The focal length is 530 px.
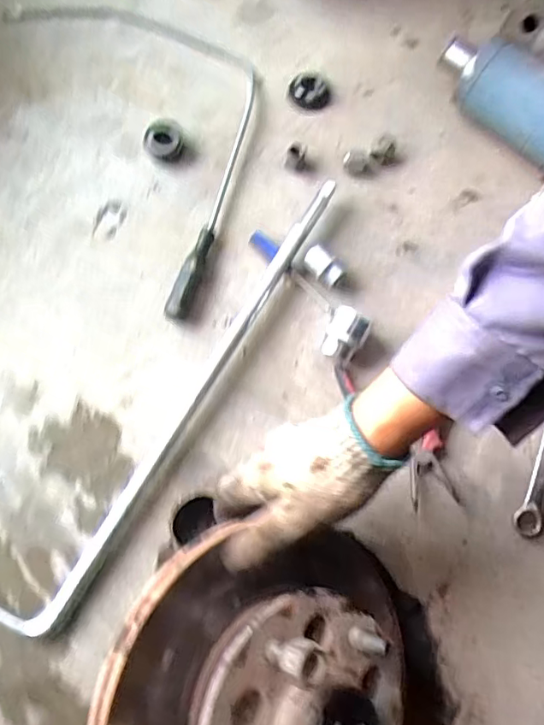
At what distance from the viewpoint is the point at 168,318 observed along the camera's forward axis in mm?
522

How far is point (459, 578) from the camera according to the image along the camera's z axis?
47.6cm

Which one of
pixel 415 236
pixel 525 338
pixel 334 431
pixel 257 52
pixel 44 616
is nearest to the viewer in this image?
pixel 525 338

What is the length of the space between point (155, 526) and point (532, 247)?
381 millimetres

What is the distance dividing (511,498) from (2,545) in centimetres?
46.6

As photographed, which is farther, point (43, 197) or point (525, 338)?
point (43, 197)

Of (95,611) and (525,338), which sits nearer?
(525,338)

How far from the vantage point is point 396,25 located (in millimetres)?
609

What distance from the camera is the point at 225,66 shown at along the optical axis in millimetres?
612

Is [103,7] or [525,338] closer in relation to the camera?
[525,338]

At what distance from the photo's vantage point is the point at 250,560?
1.144 ft

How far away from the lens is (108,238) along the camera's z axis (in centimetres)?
55.8

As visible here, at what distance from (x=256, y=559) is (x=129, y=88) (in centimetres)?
53.2

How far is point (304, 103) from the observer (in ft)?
1.94

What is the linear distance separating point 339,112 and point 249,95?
0.10 m

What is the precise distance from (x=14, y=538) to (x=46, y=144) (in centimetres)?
41.7

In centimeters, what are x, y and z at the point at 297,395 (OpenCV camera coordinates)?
(2.4, 3.2, 51.0)

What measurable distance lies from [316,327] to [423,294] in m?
0.12

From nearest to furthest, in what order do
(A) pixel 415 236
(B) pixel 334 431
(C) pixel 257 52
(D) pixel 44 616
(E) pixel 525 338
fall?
(E) pixel 525 338, (B) pixel 334 431, (D) pixel 44 616, (A) pixel 415 236, (C) pixel 257 52

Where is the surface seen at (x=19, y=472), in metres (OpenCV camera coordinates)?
(-0.237, 0.103, 0.498)

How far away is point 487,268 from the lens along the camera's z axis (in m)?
0.29

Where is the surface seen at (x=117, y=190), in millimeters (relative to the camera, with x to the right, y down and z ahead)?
(-165, -184, 568)

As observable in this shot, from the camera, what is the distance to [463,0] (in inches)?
25.03
